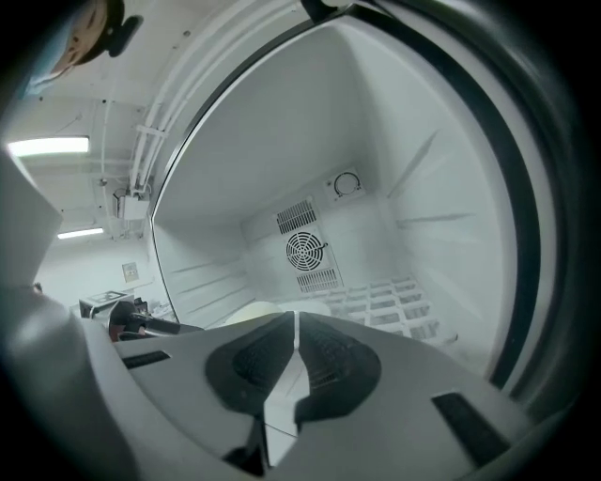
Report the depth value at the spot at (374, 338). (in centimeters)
6.3 centimeters.
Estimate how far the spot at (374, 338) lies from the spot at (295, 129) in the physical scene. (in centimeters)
19.6 centimeters.
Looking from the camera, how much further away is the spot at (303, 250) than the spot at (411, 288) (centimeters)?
13.5 centimeters.
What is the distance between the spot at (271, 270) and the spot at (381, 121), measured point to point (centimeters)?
33.0 centimeters.
